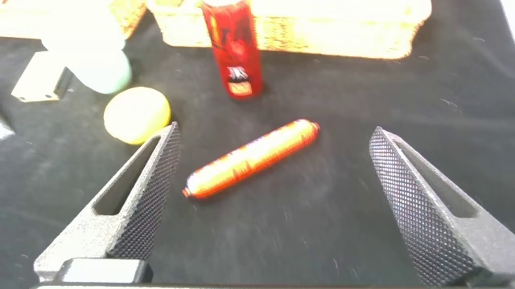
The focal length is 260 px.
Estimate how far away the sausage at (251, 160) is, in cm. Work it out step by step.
Real span: about 3.5 cm
Edges: (244, 145), (257, 172)
Span in pixels = sqrt((257 - 244)^2 + (172 - 145)^2) = 30 px
Distance = focal length * real span / span in pixels = 260 * 3.5 / 30 = 30.3 cm
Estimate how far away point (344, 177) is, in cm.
29.3
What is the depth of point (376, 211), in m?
0.269
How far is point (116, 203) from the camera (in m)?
0.086
